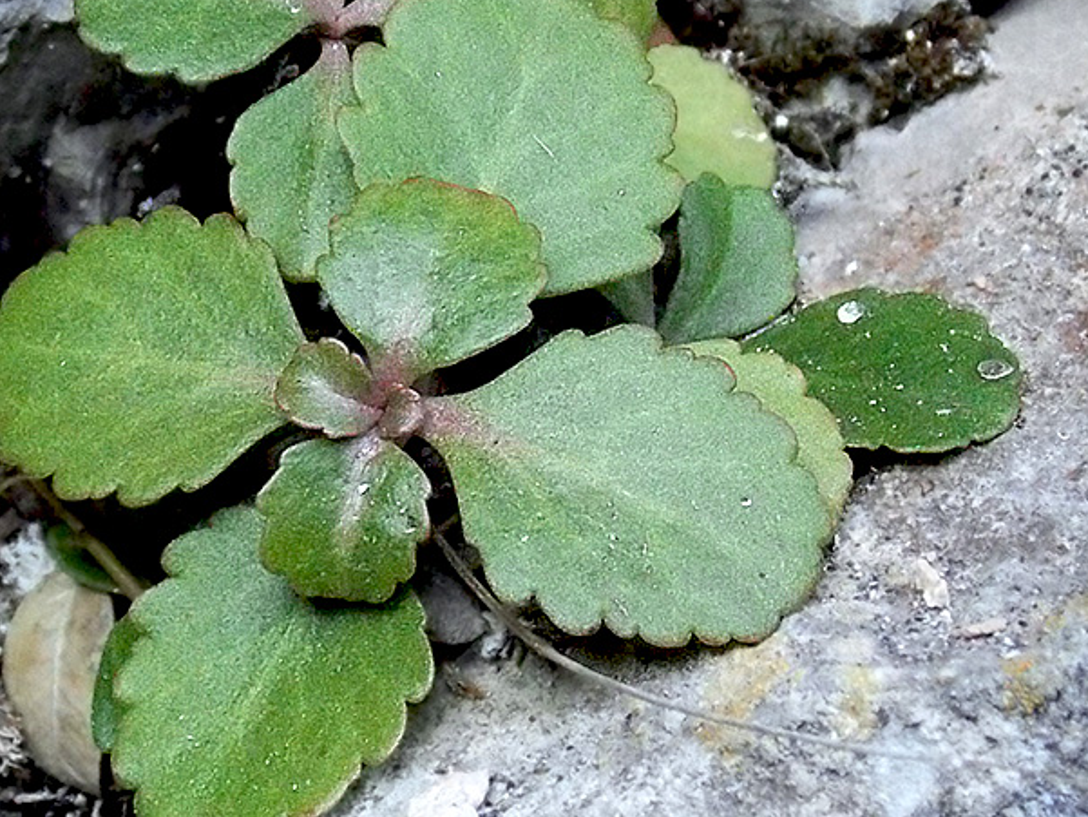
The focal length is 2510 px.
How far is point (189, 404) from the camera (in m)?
0.314
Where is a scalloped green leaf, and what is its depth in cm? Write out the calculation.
Pixel: (634, 493)
Edge pixels: (428, 403), (819, 573)
Size in pixels = √((819 - 428)² + (573 - 403)²) = 426 px
Actual size ≈ 5.0 cm
Distance = focal length × actual size / size in pixels = 2510 × 5.0 / 426 = 29.5 cm
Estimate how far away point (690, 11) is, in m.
0.371
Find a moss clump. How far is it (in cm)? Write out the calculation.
Pixel: (862, 62)
Edge pixels: (759, 93), (983, 48)
Size in pixels = √((983 - 759)² + (93 - 48)²) = 228 px
Actual size ≈ 3.3 cm
Distance = focal length × actual size / size in pixels = 2510 × 3.3 / 228 = 36.3 cm
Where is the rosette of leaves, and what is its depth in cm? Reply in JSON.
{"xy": [415, 276], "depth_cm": 30.5}
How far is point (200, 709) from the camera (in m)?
0.301
